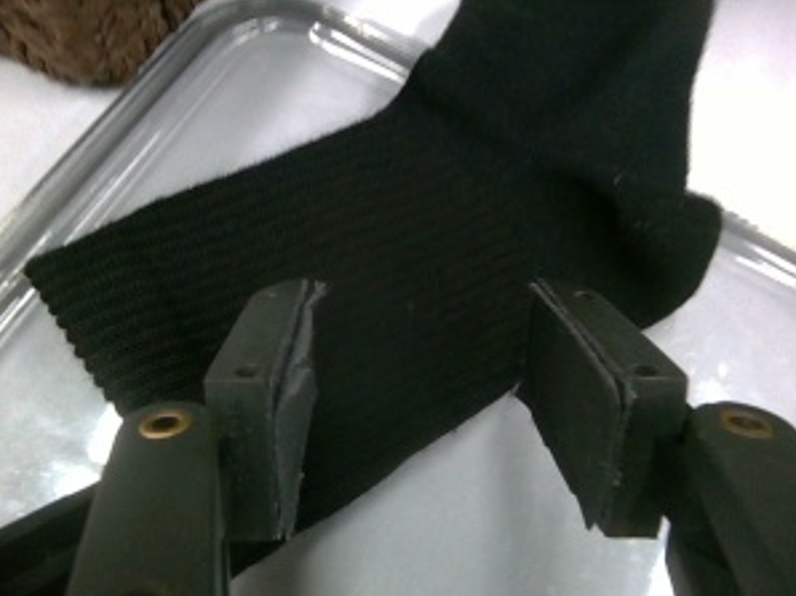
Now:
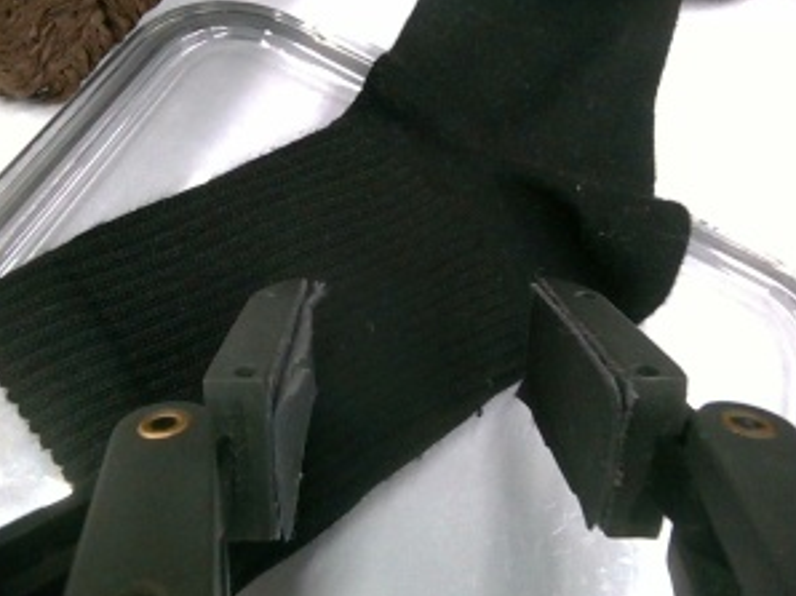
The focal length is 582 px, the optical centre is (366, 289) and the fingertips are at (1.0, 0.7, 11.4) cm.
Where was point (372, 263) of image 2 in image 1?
[413, 245]
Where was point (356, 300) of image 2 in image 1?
[390, 283]
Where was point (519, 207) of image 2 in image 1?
[557, 197]
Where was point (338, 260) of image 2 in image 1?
[381, 242]
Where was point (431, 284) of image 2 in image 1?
[469, 266]
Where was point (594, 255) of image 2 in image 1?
[629, 245]
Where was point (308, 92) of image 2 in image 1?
[352, 83]
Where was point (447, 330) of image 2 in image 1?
[465, 320]
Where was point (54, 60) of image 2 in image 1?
[117, 47]
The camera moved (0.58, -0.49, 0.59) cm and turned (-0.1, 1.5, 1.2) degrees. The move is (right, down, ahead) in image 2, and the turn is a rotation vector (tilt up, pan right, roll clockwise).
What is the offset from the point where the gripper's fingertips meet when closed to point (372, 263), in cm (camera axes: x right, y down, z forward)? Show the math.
In image 1: (413, 245)
Lens distortion: small
Without the rotation = (413, 245) rotated by (0.1, -1.5, -1.2) degrees = (397, 243)
Disparity in x = 397 − 372 = 25 px
Pixels from centre = 397 − 366 = 31 px
Depth = (focal length × move right − pixels from centre × move ahead) / disparity = (582 × 0.58 − 31 × 0.59) / 25 = (337.56 − 18.29) / 25 = 319.27 / 25 = 12.8 cm
Right of the camera = (x − centre x) × depth / focal length = (372 − 366) × 12.8 / 582 = 0.1 cm
Down from the camera = (y − centre y) × depth / focal length = (263 − 289) × 12.8 / 582 = -0.6 cm
Offset = (right, down, depth) − fingertips = (0.1, -0.6, 12.8) − (1.0, 0.7, 11.4) = (-0.9, -1.3, 1.4) cm
Is that point where the fingertips would close? no
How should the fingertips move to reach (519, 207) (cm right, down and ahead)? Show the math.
In image 1: (557, 197)
Lens distortion: small
Without the rotation = (557, 197) rotated by (0.1, -1.5, -1.2) degrees = (538, 193)
Disparity in x = 538 − 519 = 19 px
Pixels from centre = 538 − 366 = 172 px
Depth = (focal length × move right − pixels from centre × move ahead) / disparity = (582 × 0.58 − 172 × 0.59) / 19 = (337.56 − 101.48) / 19 = 236.08 / 19 = 12.4 cm
Right of the camera = (x − centre x) × depth / focal length = (519 − 366) × 12.4 / 582 = 3.3 cm
Down from the camera = (y − centre y) × depth / focal length = (207 − 289) × 12.4 / 582 = -1.7 cm
Offset = (right, down, depth) − fingertips = (3.3, -1.7, 12.4) − (1.0, 0.7, 11.4) = (2.3, -2.4, 1.0) cm
Is that point where the fingertips would close? no
